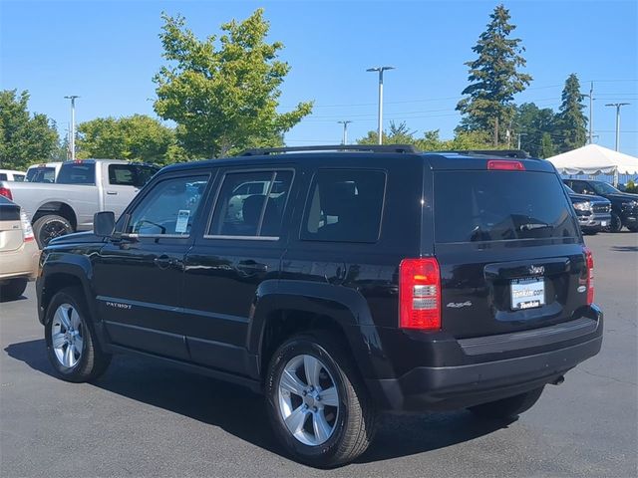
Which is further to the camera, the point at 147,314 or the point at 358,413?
the point at 147,314

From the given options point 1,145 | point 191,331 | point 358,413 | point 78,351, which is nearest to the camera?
point 358,413

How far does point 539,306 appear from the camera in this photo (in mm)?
4684

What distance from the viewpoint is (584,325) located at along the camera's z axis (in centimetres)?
496

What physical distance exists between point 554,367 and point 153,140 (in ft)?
102

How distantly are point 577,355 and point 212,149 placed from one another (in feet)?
71.8

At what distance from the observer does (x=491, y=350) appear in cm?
432

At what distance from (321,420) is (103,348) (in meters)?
2.48

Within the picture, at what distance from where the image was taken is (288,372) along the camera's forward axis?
190 inches

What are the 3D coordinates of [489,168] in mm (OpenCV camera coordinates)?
(1082, -445, 4742)

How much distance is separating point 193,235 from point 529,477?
2.85 meters

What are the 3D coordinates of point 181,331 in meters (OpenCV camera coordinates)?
(-1.01, 0.68, 5.51)

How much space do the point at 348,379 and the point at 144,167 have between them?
1423 centimetres

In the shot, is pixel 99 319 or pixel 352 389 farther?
pixel 99 319

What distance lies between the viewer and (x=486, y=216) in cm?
461

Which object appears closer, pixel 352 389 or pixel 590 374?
pixel 352 389

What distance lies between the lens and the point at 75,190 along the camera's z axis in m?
16.5

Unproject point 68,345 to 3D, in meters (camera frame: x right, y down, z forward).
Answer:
(-2.27, 0.96, 6.80)

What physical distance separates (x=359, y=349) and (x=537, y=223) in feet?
4.92

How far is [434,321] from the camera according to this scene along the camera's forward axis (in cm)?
420

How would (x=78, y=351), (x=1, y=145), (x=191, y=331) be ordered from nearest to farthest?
(x=191, y=331)
(x=78, y=351)
(x=1, y=145)

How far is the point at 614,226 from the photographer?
25797 mm

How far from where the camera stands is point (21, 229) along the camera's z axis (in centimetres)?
1055
